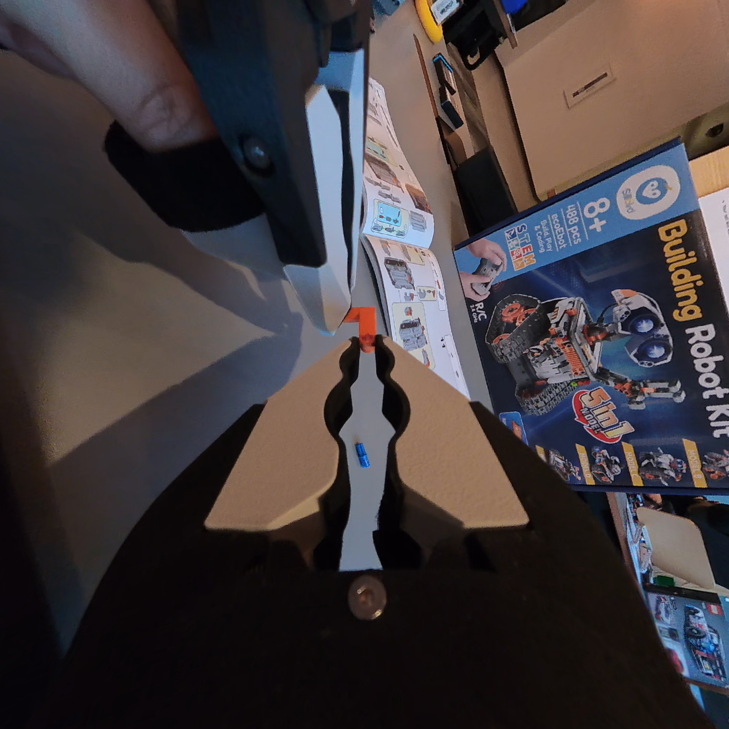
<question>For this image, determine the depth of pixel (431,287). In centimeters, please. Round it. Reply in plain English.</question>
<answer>Somewhere near 34 cm.</answer>
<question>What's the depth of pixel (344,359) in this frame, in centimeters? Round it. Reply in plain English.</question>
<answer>It's roughly 12 cm from the lens.</answer>
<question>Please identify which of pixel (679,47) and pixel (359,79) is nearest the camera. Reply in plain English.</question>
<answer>Pixel (359,79) is nearer the lens.</answer>
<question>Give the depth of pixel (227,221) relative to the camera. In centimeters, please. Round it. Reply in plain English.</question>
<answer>Its depth is about 9 cm.</answer>
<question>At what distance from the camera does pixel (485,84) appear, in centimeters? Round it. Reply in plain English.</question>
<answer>497 cm or so.</answer>
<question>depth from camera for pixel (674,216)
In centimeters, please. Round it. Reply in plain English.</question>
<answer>Maybe 29 cm.</answer>
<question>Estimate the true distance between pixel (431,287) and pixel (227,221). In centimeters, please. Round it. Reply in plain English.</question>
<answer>It comes to 27 cm.</answer>
